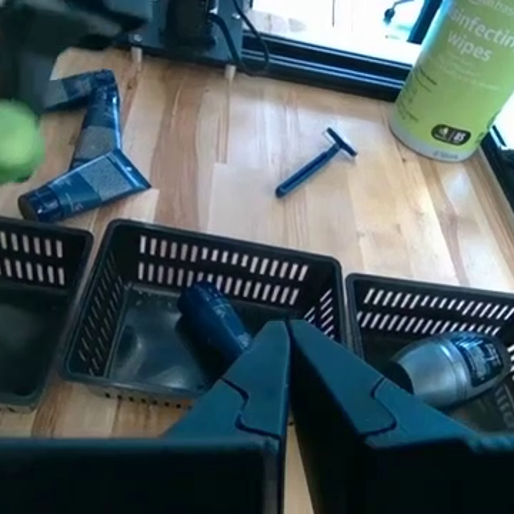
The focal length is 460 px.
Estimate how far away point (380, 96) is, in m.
0.566
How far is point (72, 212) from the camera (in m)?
0.348
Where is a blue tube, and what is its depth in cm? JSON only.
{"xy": [107, 179], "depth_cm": 37.1}
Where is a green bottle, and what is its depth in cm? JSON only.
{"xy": [489, 36], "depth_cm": 40.8}
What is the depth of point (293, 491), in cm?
26.4
